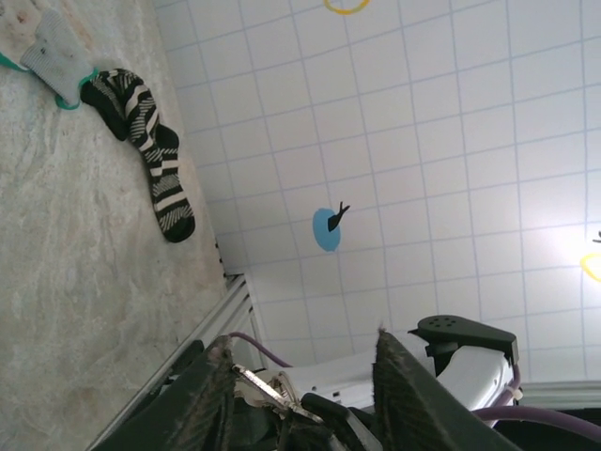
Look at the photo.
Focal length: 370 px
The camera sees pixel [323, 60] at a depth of 611 mm.
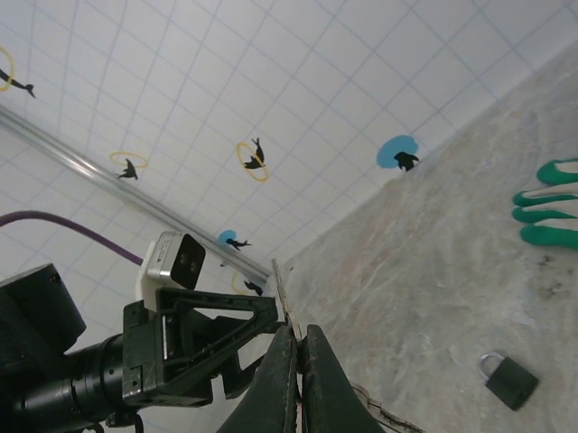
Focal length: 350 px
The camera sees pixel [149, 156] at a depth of 878 mm.
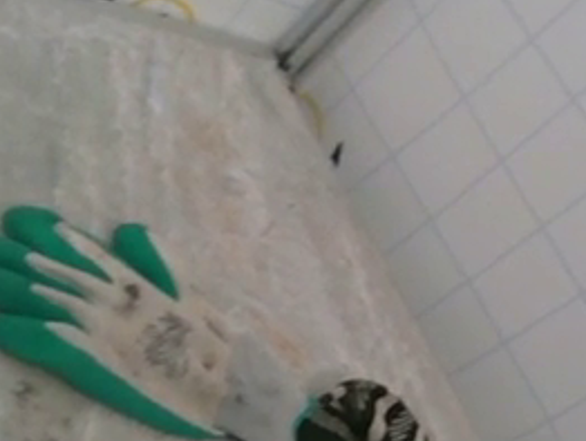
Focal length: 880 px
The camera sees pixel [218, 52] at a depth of 799 mm.
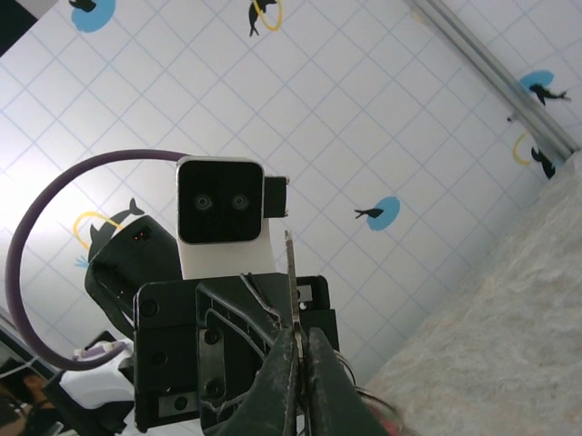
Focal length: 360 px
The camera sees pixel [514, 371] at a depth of 448 mm.
